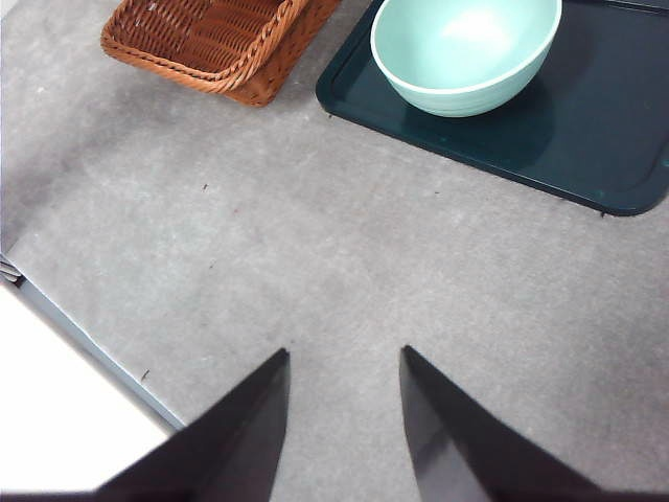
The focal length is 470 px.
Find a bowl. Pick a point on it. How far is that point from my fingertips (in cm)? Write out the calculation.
Where the fingertips would meet: pixel (346, 362), depth ≈ 12.3 cm
Bowl: pixel (456, 56), depth ≈ 36.3 cm
Forward = object depth − fingertip depth = 36.3 − 12.3 = 24.0 cm
Right of the fingertips ≈ 8.6 cm
Down from the fingertips ≈ -17.8 cm
Total distance = √(forward² + right² + down²) = √(24.0² + 8.6² + (-17.8)²) = 31.1 cm
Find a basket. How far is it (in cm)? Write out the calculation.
Location: (165, 31)
Opposite edges: (107, 53), (301, 53)
Apparent span = 301 − 107 = 194 px
Actual span ≈ 17.5 cm
Distance from the camera = focal length × actual span / apparent span = 470 × 17.5 / 194 = 42.4 cm
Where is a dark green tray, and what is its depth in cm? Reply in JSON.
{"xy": [581, 136], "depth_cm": 30.8}
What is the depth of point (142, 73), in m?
0.494
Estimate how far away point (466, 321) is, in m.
0.289
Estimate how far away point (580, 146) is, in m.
0.305
